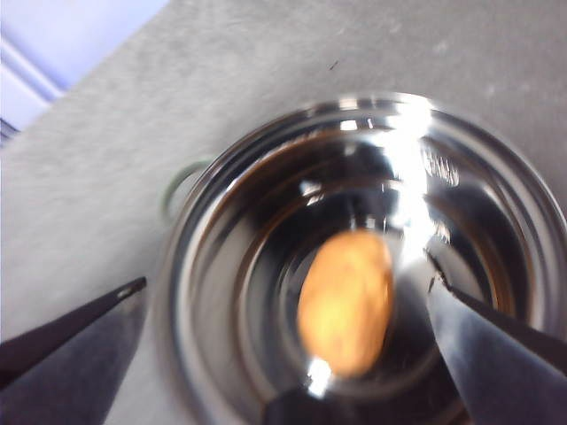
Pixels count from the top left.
Comparing how far point (462, 94) and point (355, 226) are from the camera, the farther is point (462, 94).
The smooth oval potato seen at (345, 302) is at a depth of 248 millimeters.
The estimated depth of point (477, 226) from the camera is 250 millimeters.
From the camera's viewpoint, the closer of point (286, 176) and point (196, 56) is point (286, 176).
A straight line from the smooth oval potato seen at (345, 302) to point (462, 94) would be 280 millimeters long.
Between point (531, 291) and point (237, 344), the one more in the foreground is point (531, 291).
A straight line from point (531, 291) to point (196, 56) would be 504 millimeters long.
